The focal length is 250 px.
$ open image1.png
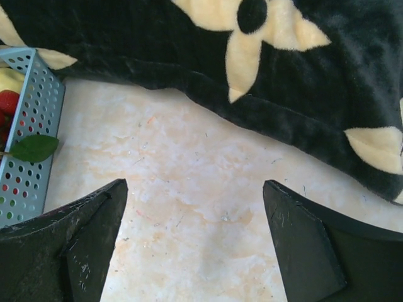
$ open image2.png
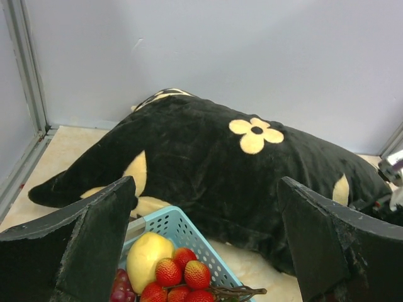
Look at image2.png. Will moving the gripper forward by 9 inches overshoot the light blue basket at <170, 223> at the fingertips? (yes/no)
yes
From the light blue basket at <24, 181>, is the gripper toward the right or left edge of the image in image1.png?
right
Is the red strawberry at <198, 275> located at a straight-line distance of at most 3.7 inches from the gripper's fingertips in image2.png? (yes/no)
no
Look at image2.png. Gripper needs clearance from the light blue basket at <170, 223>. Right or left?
right
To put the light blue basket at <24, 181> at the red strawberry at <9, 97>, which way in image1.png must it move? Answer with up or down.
up
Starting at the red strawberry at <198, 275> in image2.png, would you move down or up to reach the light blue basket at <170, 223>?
up
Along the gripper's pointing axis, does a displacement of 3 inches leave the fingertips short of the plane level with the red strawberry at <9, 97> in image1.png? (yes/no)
yes
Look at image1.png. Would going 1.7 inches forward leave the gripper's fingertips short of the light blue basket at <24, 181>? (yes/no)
yes
